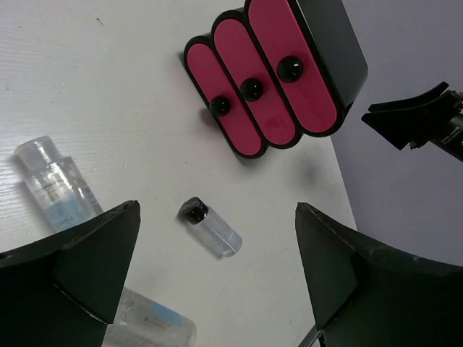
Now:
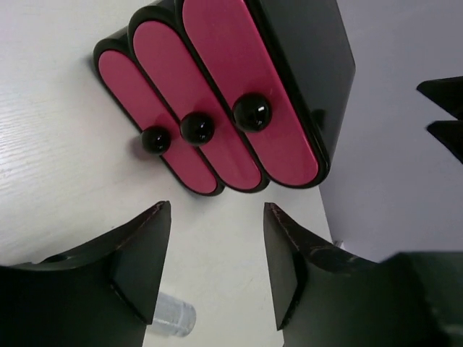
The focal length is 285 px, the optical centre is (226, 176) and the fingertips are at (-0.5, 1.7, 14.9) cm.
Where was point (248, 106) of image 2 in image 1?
[287, 62]
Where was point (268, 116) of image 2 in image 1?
[301, 71]
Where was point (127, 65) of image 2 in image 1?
[207, 52]
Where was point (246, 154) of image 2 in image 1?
[285, 112]
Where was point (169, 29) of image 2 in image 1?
[239, 22]
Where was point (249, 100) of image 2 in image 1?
[287, 59]
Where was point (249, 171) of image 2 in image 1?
[287, 127]
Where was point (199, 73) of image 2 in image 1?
[255, 50]
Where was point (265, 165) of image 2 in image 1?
[299, 119]
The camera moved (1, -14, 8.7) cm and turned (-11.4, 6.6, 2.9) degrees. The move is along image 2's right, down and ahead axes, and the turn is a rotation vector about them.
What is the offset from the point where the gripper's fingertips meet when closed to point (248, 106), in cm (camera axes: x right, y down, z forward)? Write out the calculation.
Same point in image 1: (287, 62)
Lens distortion: small
With the camera's turn undone = (287, 62) rotated by (11.4, -6.6, -2.9) degrees = (250, -10)
Parallax in y = -10 - 106 = -116 px
Pixels from centre = -10 - 176 = -186 px
Depth = (focal length · move down - pixels from centre · move ahead) / parallax = (285 · (-14) - (-186) · 8.7) / (-116) = (-3990 - (-1618.2)) / (-116) = -2371.8 / (-116) = 20.4 cm
Right of the camera = (x - centre x) · depth / focal length = (248 - 226) · 20.4 / 285 = 1.6 cm
Down from the camera = (y - centre y) · depth / focal length = (106 - 176) · 20.4 / 285 = -5.0 cm
Offset = (right, down, depth) - fingertips = (1.6, -5.0, 20.4) - (-0.5, 1.7, 14.9) = (2.1, -6.7, 5.5) cm
Between the fingers? no
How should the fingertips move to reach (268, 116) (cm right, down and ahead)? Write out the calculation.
Same point in image 1: (301, 71)
Lens distortion: small
With the camera's turn undone = (301, 71) rotated by (11.4, -6.6, -2.9) degrees = (265, 1)
Parallax in y = 1 - 116 = -115 px
Pixels from centre = 1 - 176 = -175 px
Depth = (focal length · move down - pixels from centre · move ahead) / parallax = (285 · (-14) - (-175) · 8.7) / (-115) = (-3990 - (-1522.5)) / (-115) = -2467.5 / (-115) = 21.5 cm
Right of the camera = (x - centre x) · depth / focal length = (268 - 226) · 21.5 / 285 = 3.2 cm
Down from the camera = (y - centre y) · depth / focal length = (116 - 176) · 21.5 / 285 = -4.5 cm
Offset = (right, down, depth) - fingertips = (3.2, -4.5, 21.5) - (-0.5, 1.7, 14.9) = (3.7, -6.2, 6.6) cm
Between the fingers? no
